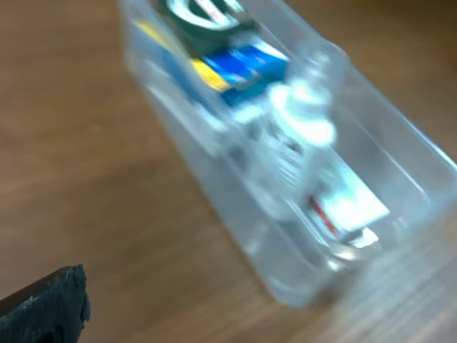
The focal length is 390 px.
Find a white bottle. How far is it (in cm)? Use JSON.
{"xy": [296, 134], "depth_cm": 25.9}
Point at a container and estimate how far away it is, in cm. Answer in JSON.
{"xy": [409, 172], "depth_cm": 30.1}
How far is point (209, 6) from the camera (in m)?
0.322
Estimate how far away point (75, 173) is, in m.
0.291
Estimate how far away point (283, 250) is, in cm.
24.3
